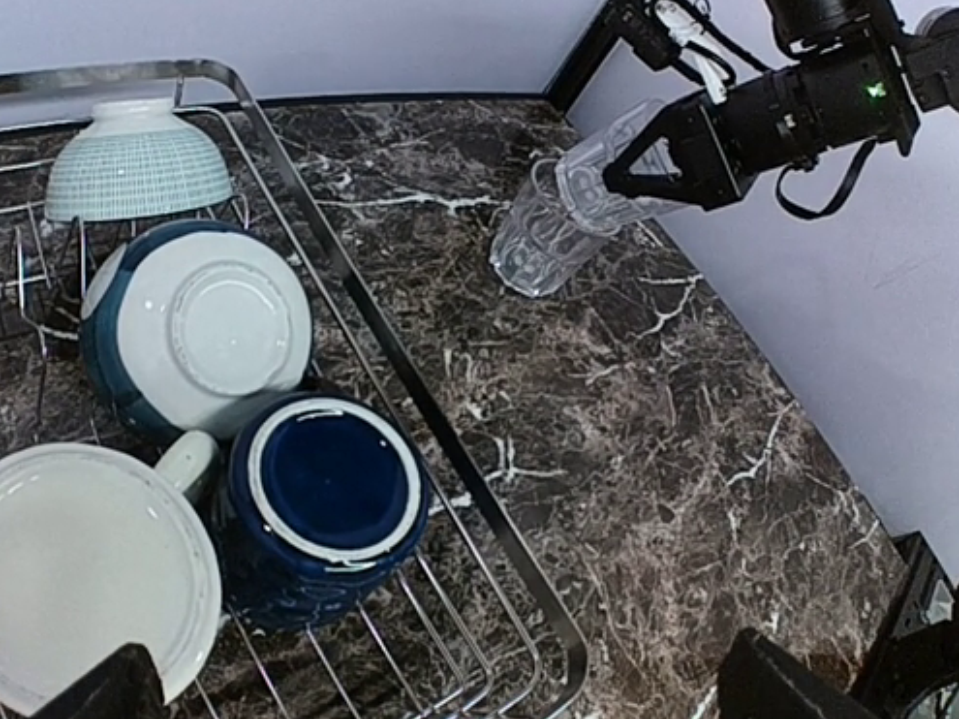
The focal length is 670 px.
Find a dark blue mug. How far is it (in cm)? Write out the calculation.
Pixel: (320, 495)
Edge pixels: (235, 441), (377, 584)
Apparent size = sqrt((377 - 235)**2 + (584 - 441)**2) = 202 px
Physical size ~ 7.7 cm
Distance = focal length * physical size / apparent size = 670 * 7.7 / 202 = 25.5 cm
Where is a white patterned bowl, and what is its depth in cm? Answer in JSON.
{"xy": [140, 163], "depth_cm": 30.5}
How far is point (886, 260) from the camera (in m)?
0.597
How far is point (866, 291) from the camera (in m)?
0.623
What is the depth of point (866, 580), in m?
0.520
